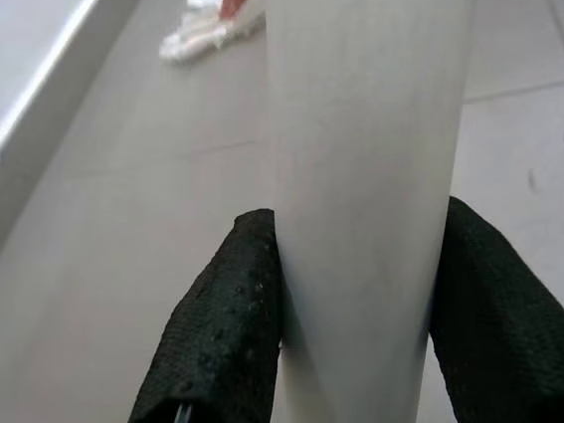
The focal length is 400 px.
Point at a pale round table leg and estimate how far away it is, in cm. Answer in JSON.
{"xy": [368, 95], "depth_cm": 5.9}
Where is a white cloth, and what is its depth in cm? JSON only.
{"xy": [204, 31], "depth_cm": 76.7}
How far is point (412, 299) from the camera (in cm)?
7.1
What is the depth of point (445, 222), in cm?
7.3
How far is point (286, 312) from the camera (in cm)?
7.6
